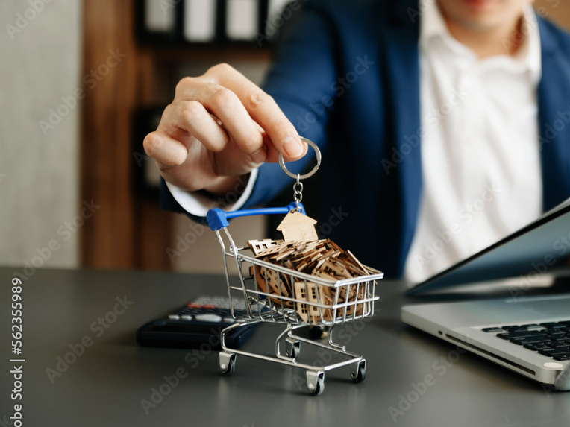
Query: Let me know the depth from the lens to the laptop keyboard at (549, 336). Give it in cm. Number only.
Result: 72.0
